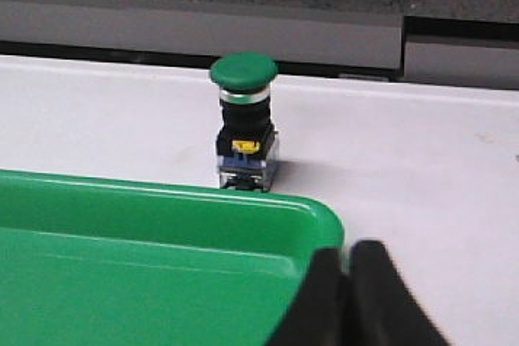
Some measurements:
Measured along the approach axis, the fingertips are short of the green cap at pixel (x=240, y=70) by 28.2 centimeters.
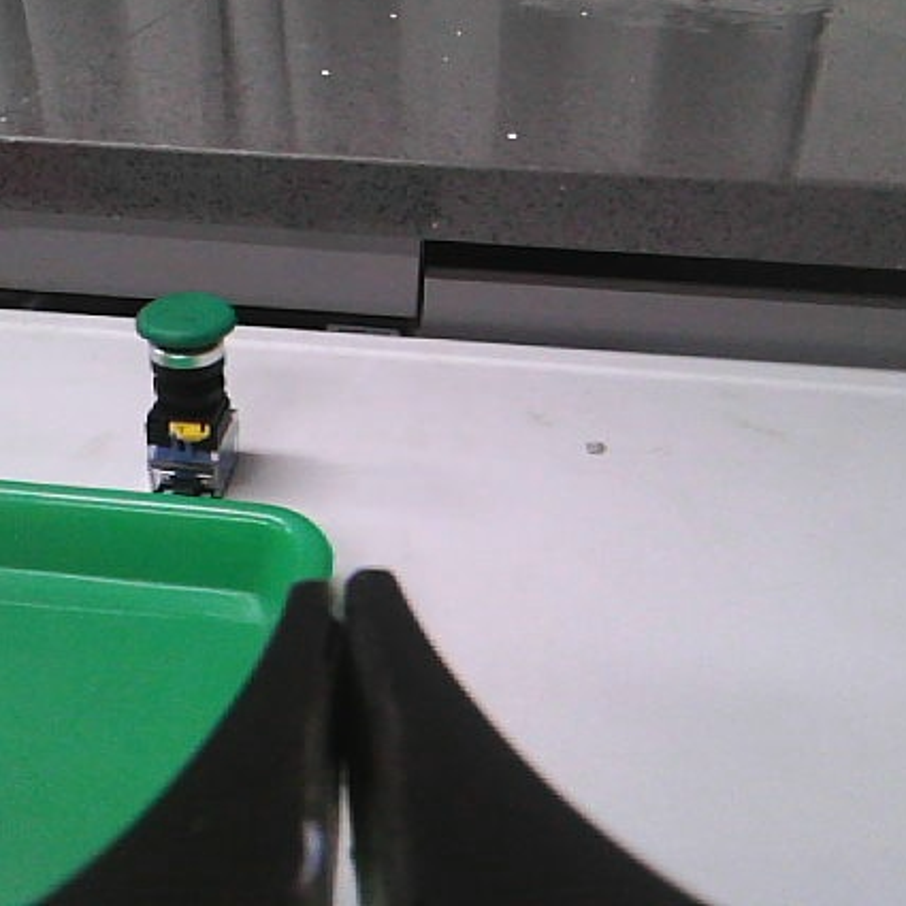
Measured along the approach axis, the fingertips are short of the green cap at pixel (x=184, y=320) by 28.0 centimeters.
